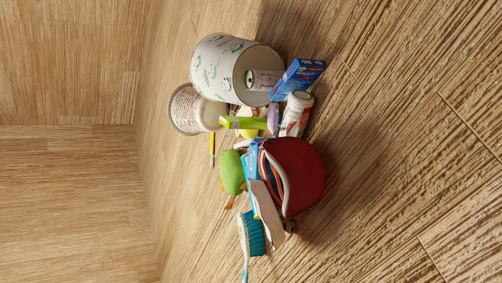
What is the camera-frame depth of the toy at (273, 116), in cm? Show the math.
Opposite edges: (275, 101), (271, 134)
Real span across the view ≈ 10.0 cm
Apparent span = √((275 - 271)² + (134 - 101)²) = 33 px
Focal length ≈ 360 px
Depth = focal length · real span / apparent span = 360 · 10.0 / 33 = 109.1 cm
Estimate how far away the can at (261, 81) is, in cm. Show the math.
Opposite edges: (245, 72), (282, 75)
Real span across the view ≈ 10.3 cm
Apparent span = √((282 - 245)² + (75 - 72)²) = 37 px
Depth = focal length · real span / apparent span = 360 · 10.3 / 37 = 100.2 cm
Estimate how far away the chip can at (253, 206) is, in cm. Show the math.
Opposite edges: (244, 154), (256, 219)
Real span across the view ≈ 21.6 cm
Apparent span = √((256 - 244)² + (219 - 154)²) = 66 px
Depth = focal length · real span / apparent span = 360 · 21.6 / 66 = 117.8 cm
